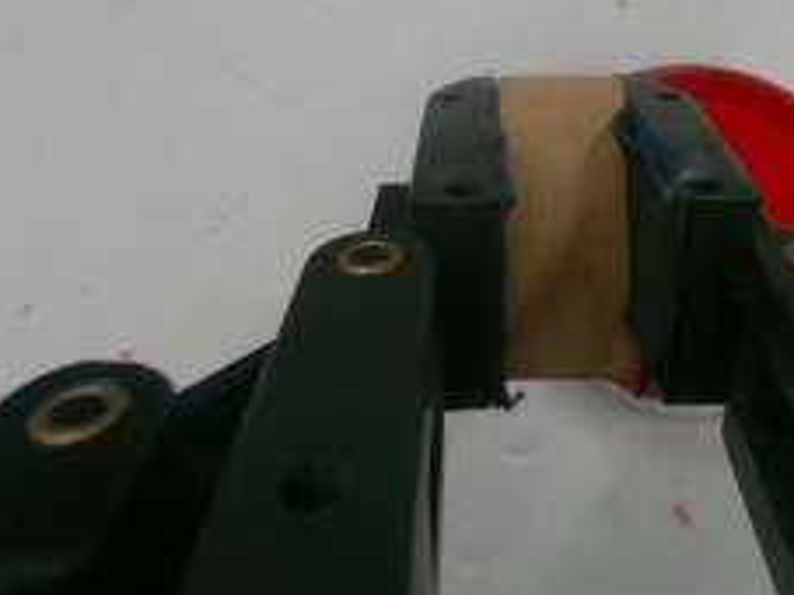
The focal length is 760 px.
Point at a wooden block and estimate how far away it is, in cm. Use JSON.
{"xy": [568, 218], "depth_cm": 9.8}
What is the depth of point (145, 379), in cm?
6.4
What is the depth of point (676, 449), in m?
0.162
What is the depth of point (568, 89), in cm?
10.3
